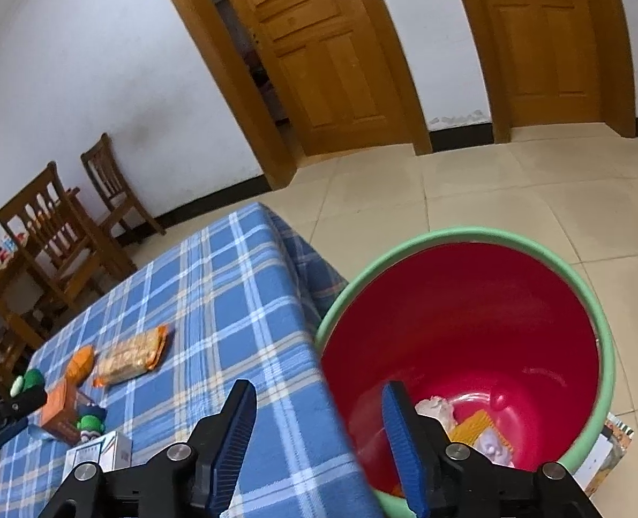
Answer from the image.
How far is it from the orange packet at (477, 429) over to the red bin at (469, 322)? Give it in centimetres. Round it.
14 centimetres
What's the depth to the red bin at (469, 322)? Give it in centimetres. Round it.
33 centimetres
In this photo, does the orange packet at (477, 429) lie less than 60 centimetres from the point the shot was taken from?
yes
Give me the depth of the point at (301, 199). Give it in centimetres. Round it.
178 centimetres
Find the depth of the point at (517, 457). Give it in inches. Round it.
12 inches
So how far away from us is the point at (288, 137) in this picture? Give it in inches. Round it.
93 inches
